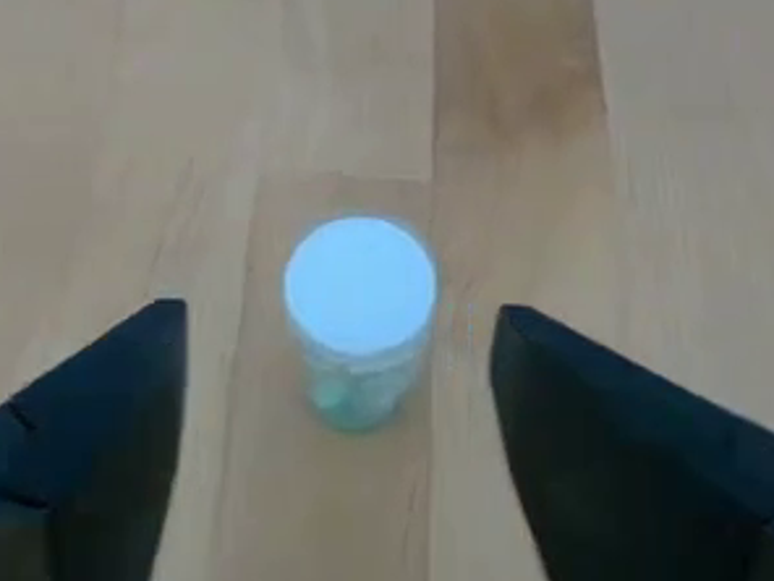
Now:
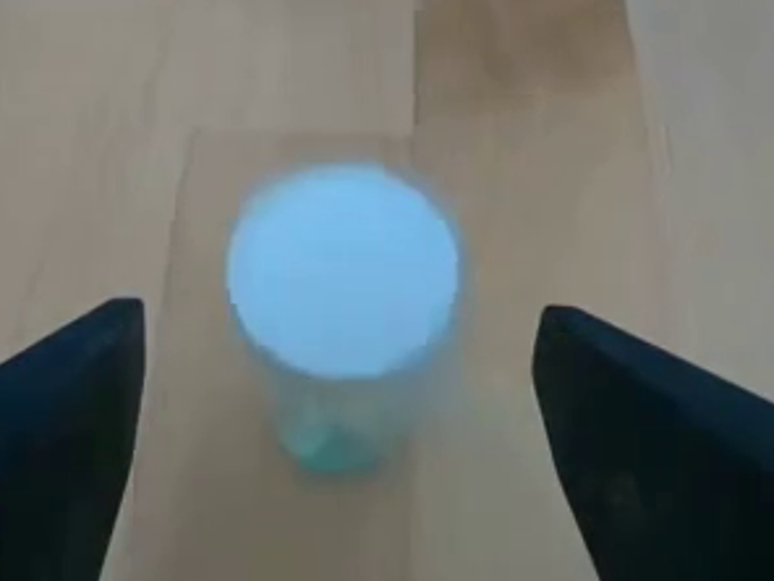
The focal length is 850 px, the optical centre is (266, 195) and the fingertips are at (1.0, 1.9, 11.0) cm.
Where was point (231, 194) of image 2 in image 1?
[290, 228]
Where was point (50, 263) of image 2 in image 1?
[155, 282]
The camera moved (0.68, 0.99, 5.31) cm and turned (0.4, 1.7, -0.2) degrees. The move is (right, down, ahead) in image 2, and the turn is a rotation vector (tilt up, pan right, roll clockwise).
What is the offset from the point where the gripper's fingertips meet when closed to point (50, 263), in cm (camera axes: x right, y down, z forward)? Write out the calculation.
In image 1: (155, 282)
Lens distortion: small
With the camera's turn undone = (155, 282) rotated by (-0.4, -1.7, 0.2) degrees = (129, 288)
Shift in x = 129 - 50 = 79 px
Pixels from centre = 129 - 266 = -137 px
Depth = (focal length * move right - pixels from centre * move ahead) / shift = (850 * 0.68 - (-137) * 5.31) / 79 = (578 - (-727.47)) / 79 = 1305.47 / 79 = 16.5 cm
Right of the camera = (x - centre x) * depth / focal length = (50 - 266) * 16.5 / 850 = -4.2 cm
Down from the camera = (y - centre y) * depth / focal length = (263 - 195) * 16.5 / 850 = 1.3 cm
From the fingertips = (right, down, depth) - fingertips = (-4.2, 1.3, 16.5) - (1.0, 1.9, 11.0) = (-5.2, -0.6, 5.5) cm
Would closing now pinch that exact spot? no
